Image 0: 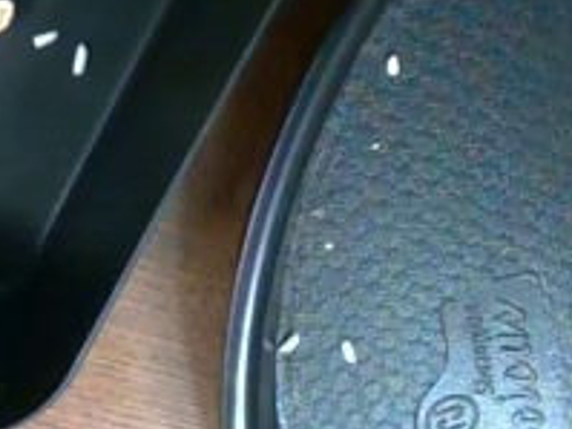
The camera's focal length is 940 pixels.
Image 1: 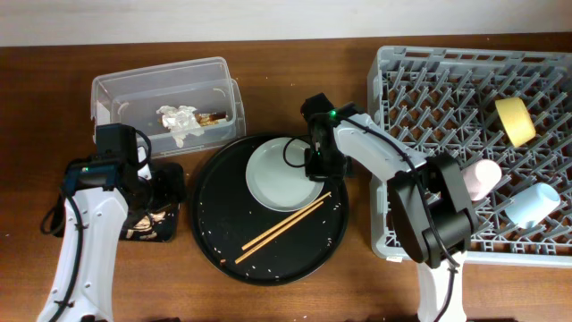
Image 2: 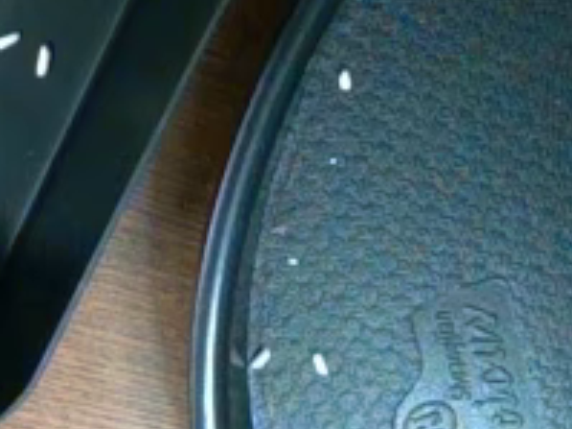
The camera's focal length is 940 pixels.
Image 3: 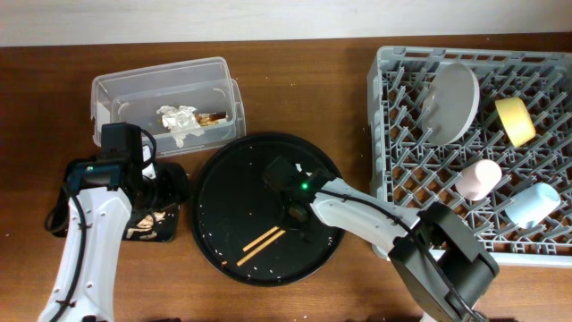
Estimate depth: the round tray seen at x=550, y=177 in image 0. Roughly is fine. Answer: About 23 centimetres
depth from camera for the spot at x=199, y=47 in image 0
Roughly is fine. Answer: About 18 centimetres
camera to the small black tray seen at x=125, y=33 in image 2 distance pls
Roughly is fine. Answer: About 20 centimetres
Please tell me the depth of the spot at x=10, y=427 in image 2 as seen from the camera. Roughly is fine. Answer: About 23 centimetres
